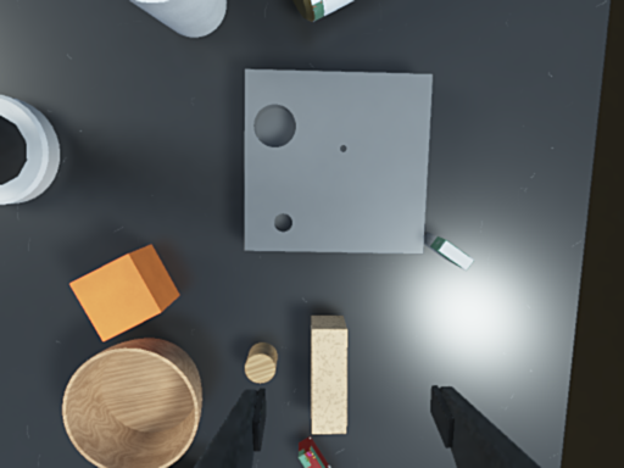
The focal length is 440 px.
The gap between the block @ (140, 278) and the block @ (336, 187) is 7.7 centimetres.
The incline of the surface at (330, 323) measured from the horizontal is 89 degrees.
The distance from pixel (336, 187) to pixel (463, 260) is 11.4 centimetres.
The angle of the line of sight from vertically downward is 7 degrees.
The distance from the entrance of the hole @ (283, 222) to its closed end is 1.3 centimetres.
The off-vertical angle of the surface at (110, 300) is 90 degrees.
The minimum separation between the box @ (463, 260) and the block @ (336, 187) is 0.5 centimetres.
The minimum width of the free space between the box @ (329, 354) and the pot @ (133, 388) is 9.3 centimetres.
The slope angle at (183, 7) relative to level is 83 degrees.
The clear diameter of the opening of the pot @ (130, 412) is 10.4 centimetres.
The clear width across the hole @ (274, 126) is 3.4 centimetres.
